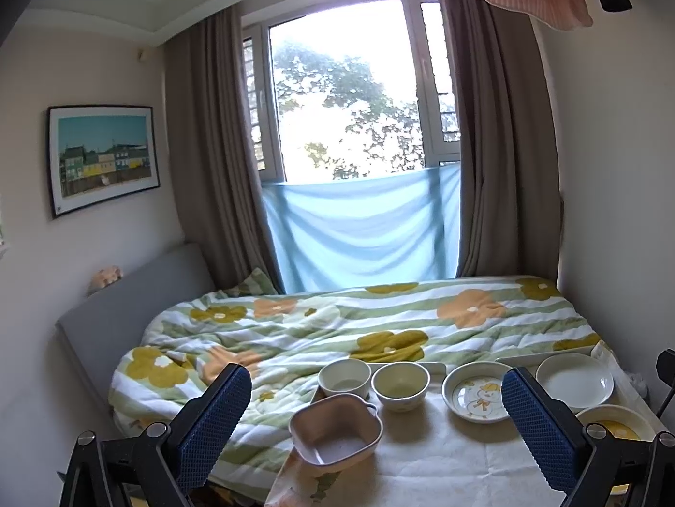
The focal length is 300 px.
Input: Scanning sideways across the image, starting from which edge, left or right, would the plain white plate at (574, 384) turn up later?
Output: left
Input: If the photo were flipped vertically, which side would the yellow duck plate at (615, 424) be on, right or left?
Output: right
